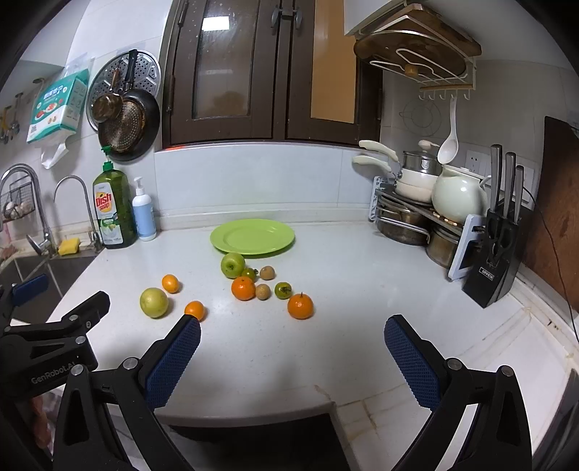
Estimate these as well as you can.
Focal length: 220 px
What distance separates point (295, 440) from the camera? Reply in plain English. About 18.6 cm.
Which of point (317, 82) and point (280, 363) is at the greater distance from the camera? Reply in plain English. point (317, 82)
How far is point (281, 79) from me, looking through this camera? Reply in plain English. 56.9 cm or so.
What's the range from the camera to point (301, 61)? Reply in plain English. Estimated at 54.6 cm.
